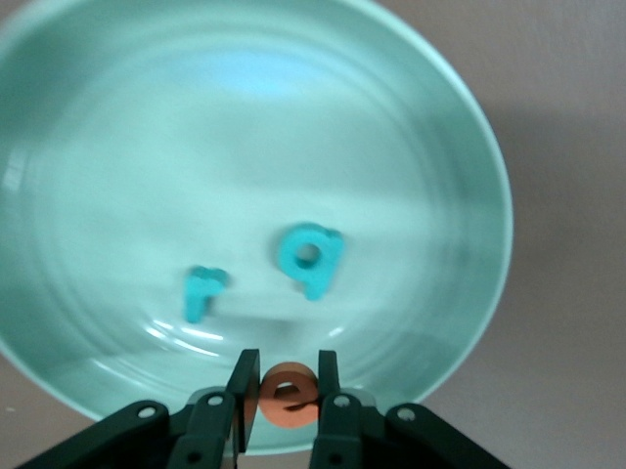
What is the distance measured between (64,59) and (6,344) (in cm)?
11.1

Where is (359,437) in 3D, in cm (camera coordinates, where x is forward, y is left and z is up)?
(9.8, -1.1, -5.2)

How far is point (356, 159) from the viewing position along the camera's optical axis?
0.142 meters

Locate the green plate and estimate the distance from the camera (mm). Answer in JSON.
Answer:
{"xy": [445, 147], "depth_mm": 131}

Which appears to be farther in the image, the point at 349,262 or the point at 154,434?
the point at 349,262

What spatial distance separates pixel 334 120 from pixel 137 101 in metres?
0.068

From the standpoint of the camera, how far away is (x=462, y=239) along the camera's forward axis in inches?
5.82

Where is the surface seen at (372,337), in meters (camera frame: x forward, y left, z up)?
(0.178, -0.027, -0.048)

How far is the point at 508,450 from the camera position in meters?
0.232

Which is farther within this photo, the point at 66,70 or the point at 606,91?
the point at 606,91

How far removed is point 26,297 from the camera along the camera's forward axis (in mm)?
149

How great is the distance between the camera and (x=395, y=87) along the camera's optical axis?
12.3cm

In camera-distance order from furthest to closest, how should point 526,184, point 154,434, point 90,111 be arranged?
point 526,184 > point 90,111 > point 154,434

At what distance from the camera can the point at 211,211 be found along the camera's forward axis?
0.492 feet

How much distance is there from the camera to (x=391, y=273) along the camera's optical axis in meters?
0.164

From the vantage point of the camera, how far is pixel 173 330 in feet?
0.573

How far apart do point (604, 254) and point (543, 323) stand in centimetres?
4.3

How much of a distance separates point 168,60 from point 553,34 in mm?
131
